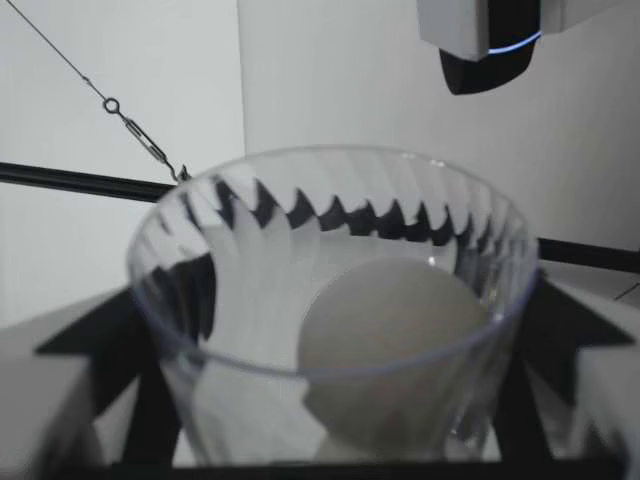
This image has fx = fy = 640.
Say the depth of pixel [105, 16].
Approximately 28.3 inches.

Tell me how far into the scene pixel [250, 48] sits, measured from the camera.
Approximately 28.6 inches.

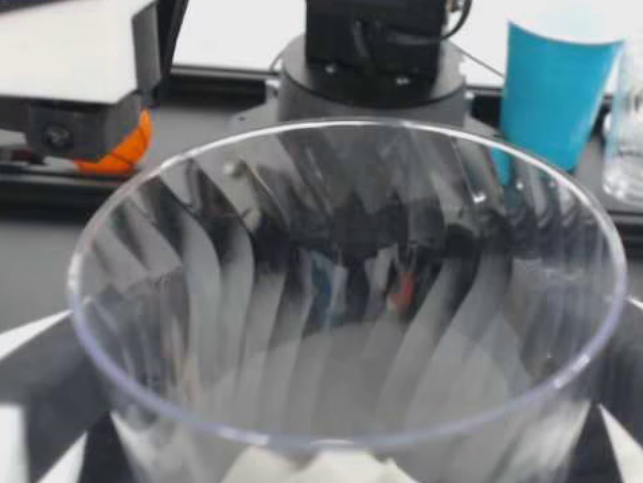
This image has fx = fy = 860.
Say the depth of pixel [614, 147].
Approximately 24.2 inches.

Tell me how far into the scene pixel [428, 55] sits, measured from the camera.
Approximately 20.7 inches.

